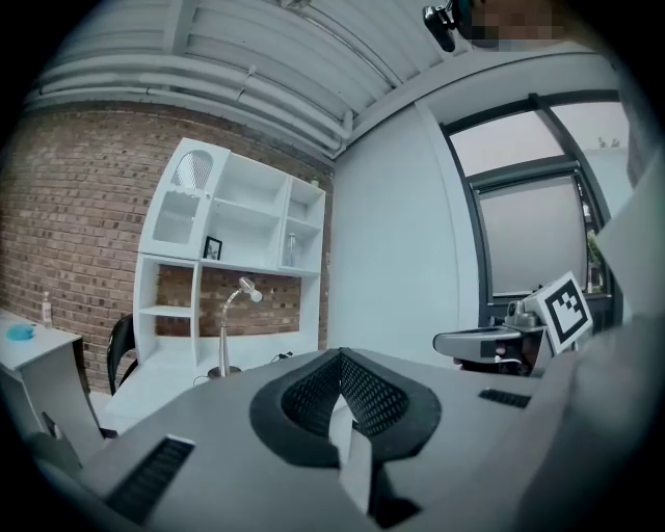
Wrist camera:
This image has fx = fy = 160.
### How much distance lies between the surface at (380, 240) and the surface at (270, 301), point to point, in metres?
0.901

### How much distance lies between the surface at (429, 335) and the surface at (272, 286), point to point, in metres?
1.058

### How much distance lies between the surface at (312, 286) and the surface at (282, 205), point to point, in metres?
0.571

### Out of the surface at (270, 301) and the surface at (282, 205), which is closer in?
surface at (282, 205)

